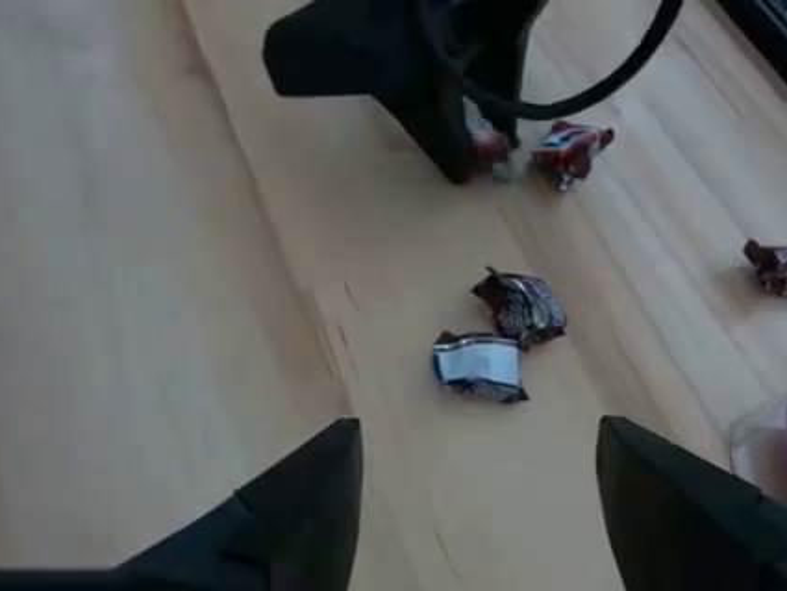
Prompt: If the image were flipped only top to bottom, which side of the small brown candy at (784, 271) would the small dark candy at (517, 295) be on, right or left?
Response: Left

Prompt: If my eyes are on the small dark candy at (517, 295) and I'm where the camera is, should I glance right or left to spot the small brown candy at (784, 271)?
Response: Right

